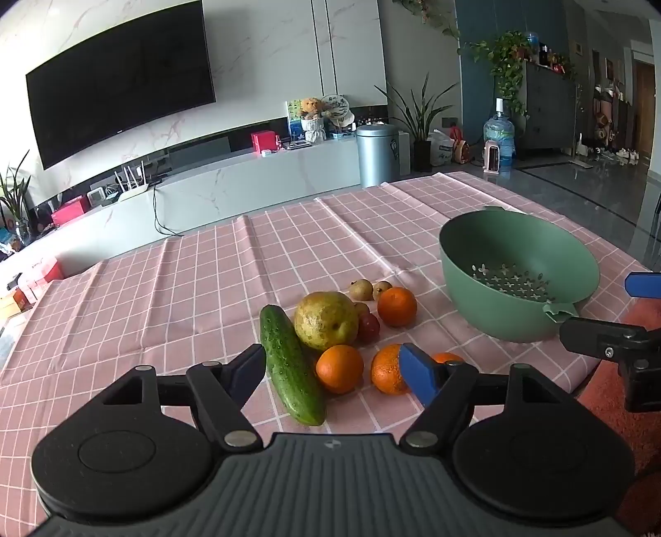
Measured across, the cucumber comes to 37 mm.
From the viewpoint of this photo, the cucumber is 257 mm away.
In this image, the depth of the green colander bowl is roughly 364 mm.
